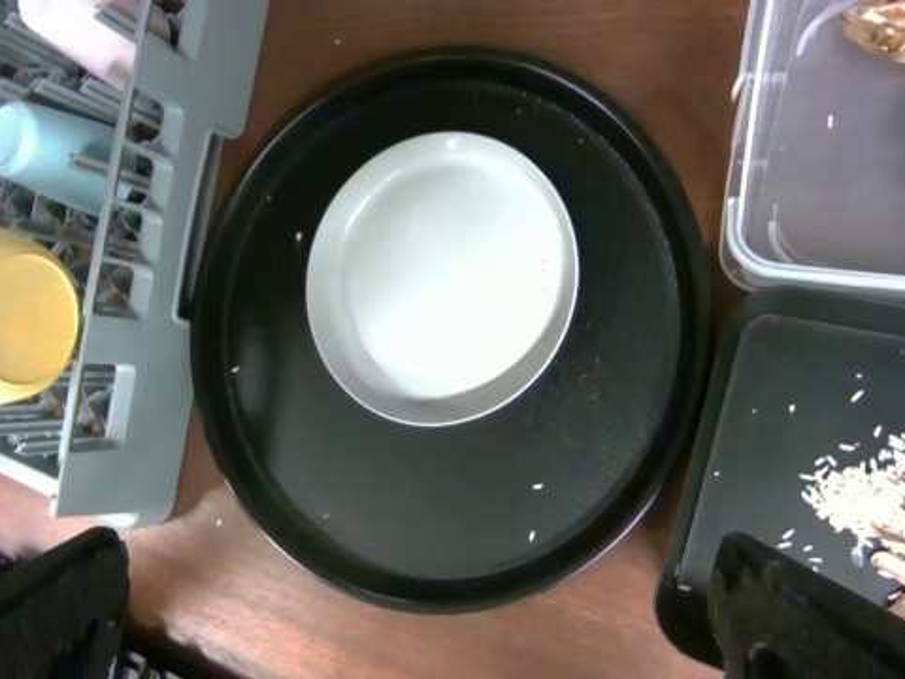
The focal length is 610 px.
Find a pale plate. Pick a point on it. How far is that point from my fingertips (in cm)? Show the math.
Where the fingertips would meet: pixel (413, 562), depth ~ 9.5 cm
Pale plate: pixel (444, 263), depth ~ 40.8 cm
Forward = object depth - fingertip depth = 40.8 - 9.5 = 31.3 cm
Right of the fingertips ~ 1.9 cm
Down from the fingertips ~ -8.5 cm
Straight-line distance = sqrt(forward**2 + right**2 + down**2) = sqrt(31.3**2 + 1.9**2 + (-8.5)**2) = 32.5 cm
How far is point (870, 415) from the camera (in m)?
0.31
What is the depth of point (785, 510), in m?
0.32
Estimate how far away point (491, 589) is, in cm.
37.4
